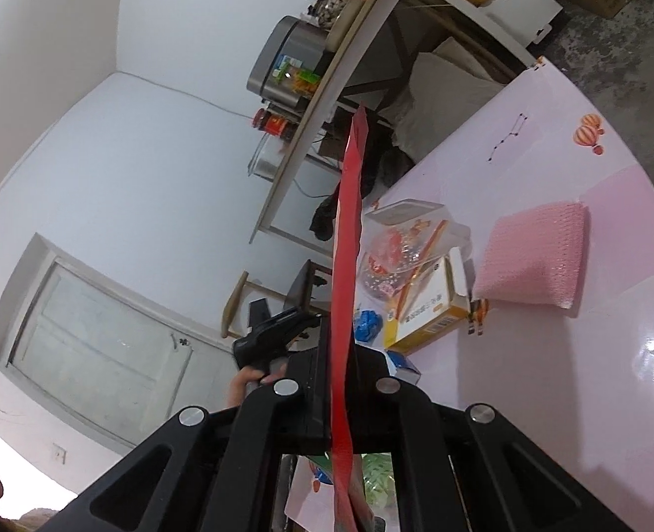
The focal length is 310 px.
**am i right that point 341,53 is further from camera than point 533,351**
Yep.

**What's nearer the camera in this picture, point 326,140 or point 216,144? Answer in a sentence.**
Point 326,140 is closer to the camera.

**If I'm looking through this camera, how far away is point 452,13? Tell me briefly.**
Depth: 945 mm.

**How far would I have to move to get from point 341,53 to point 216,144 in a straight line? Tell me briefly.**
1762 mm

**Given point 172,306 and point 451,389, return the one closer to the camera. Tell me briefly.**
Looks like point 451,389.

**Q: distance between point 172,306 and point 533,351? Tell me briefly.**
Estimated: 1698 mm.

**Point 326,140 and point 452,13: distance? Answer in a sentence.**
It's about 1006 mm.

